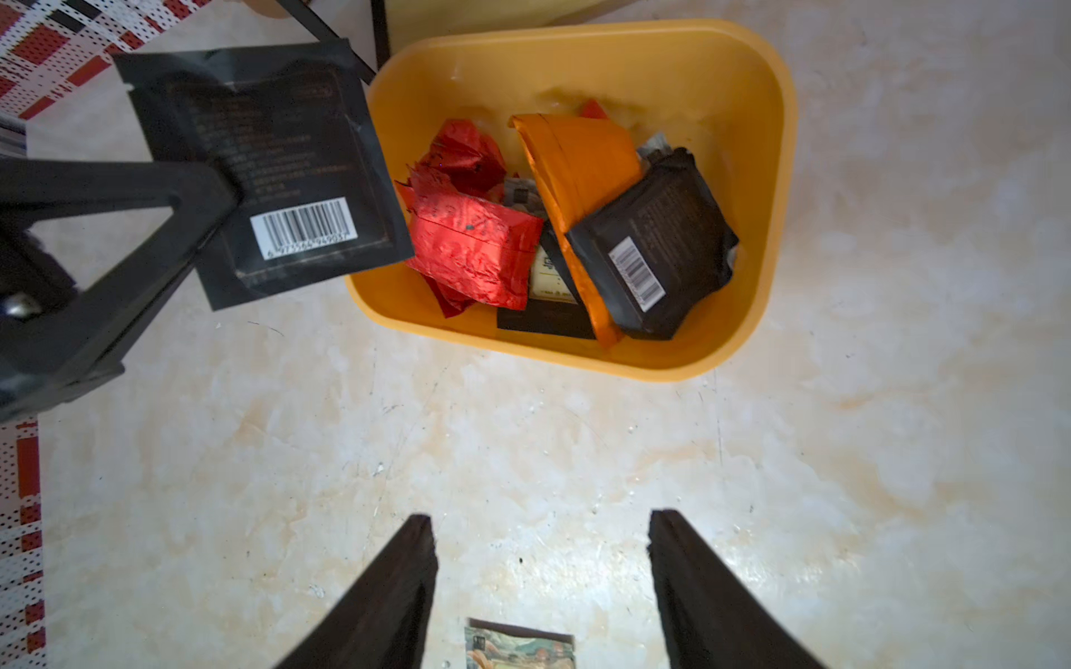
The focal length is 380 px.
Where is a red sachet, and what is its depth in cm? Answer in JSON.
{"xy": [474, 240], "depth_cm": 21.8}
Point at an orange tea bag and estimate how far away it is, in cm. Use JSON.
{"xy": [582, 151], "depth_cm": 20.7}
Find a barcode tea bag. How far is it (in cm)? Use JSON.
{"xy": [262, 112], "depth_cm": 14.7}
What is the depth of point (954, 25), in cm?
20.6
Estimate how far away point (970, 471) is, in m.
0.20
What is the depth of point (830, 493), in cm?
21.3
